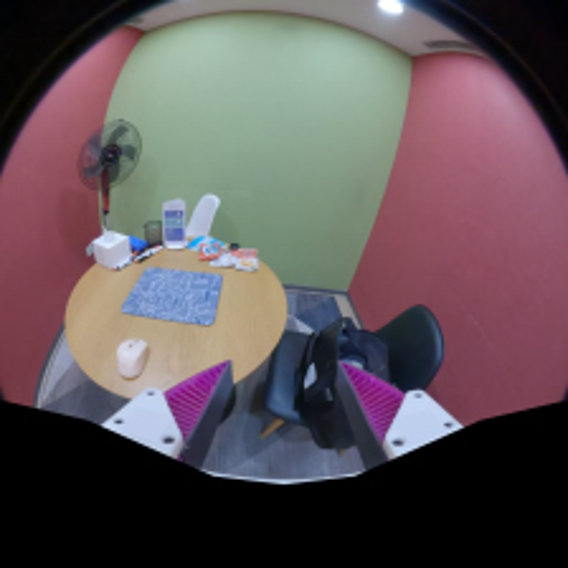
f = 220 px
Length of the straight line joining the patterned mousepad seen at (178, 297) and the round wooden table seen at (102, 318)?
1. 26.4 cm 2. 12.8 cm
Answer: 1.
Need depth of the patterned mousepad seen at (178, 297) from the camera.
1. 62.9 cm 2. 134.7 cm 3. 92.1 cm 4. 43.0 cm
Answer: 1.
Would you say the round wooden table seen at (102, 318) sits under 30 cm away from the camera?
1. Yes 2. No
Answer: 2.
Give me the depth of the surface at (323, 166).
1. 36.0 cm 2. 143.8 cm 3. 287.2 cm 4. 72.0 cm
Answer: 2.
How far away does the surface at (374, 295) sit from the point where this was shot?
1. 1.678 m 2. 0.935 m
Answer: 1.
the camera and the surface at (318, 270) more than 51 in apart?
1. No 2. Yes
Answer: 2.
